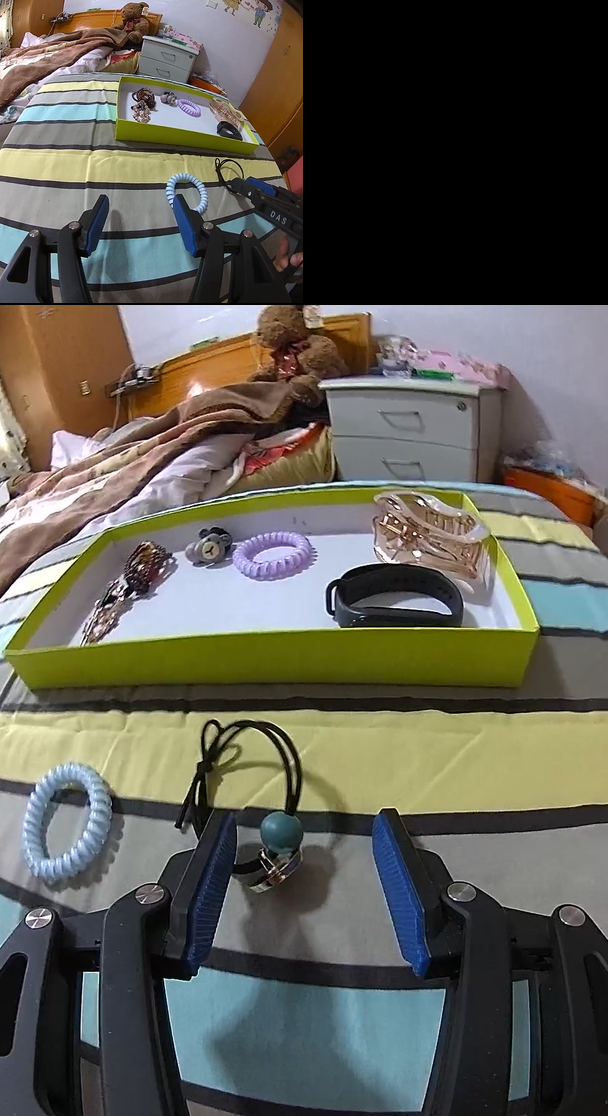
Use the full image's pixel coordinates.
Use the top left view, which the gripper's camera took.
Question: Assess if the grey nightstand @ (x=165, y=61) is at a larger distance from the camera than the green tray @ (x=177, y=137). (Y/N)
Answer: Y

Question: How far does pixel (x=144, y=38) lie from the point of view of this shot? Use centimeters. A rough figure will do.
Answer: 77 cm

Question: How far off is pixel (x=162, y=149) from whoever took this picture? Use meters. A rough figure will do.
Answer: 0.20 m

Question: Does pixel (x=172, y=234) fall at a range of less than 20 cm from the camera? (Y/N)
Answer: Y

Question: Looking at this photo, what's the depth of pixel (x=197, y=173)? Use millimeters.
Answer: 185 mm

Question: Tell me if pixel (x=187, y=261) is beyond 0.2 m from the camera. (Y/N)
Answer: N

